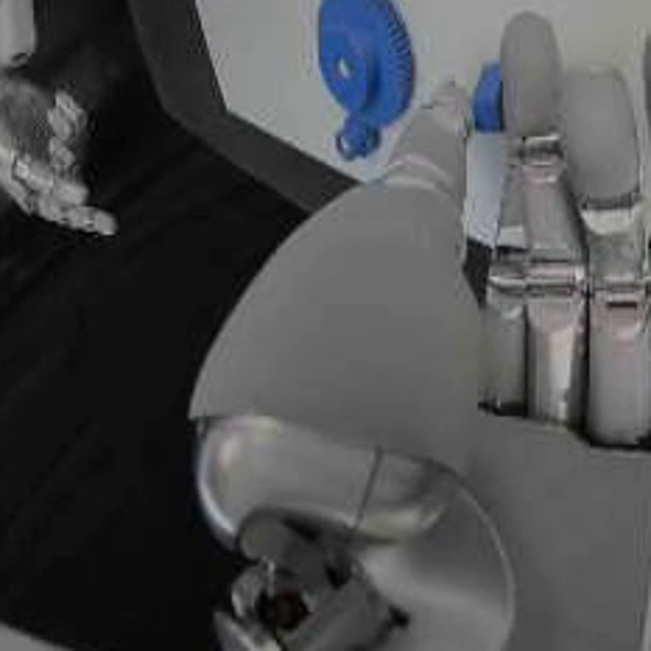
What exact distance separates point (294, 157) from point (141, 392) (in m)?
0.688

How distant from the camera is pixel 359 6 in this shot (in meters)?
0.144

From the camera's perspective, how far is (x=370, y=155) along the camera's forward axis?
0.699 ft

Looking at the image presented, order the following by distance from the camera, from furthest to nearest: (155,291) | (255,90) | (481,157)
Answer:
(155,291) > (255,90) > (481,157)

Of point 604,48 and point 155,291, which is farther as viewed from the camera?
point 155,291

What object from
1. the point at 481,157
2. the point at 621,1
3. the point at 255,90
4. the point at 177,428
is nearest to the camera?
the point at 621,1

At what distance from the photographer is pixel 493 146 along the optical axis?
0.139 m

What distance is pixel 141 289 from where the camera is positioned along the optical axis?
39.61 inches

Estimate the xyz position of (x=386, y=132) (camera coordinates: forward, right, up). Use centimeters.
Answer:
(19.1, 3.0, 8.1)

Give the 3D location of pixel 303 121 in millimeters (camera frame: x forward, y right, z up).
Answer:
(257, -20, 111)

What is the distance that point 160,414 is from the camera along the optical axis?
2.584 ft

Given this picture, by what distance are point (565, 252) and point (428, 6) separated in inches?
4.17

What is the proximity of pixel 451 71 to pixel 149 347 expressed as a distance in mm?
891

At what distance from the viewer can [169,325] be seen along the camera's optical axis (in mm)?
911

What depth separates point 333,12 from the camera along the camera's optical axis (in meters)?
0.157

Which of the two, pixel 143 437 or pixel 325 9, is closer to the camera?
pixel 325 9

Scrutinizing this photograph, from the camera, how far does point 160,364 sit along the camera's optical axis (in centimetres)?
85.7

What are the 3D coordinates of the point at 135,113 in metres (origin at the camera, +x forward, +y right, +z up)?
(1.208, -0.691, 0.520)

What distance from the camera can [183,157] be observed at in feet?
4.415

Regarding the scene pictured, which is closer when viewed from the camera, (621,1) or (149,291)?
(621,1)

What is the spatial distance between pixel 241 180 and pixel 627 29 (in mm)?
1167

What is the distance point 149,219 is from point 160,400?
55.9 centimetres

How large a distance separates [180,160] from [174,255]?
1.453 feet
